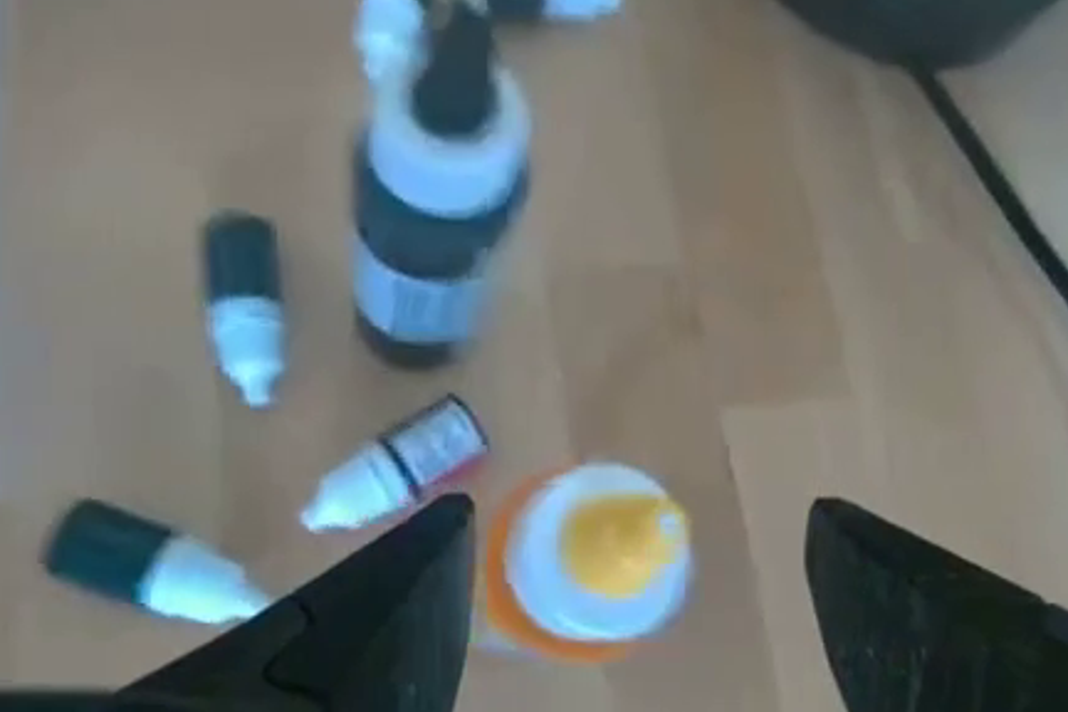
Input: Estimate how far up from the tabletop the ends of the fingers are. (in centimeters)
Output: 10.8cm
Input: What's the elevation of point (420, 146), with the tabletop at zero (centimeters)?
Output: 9.3cm
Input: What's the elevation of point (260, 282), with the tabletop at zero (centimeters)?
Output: 1.6cm
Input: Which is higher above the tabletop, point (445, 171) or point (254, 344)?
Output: point (445, 171)
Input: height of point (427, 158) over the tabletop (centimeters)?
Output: 9.3cm
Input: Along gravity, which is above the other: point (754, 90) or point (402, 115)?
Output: point (402, 115)
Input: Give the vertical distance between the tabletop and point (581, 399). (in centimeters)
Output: 0.0cm
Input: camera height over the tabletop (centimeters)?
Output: 21.3cm
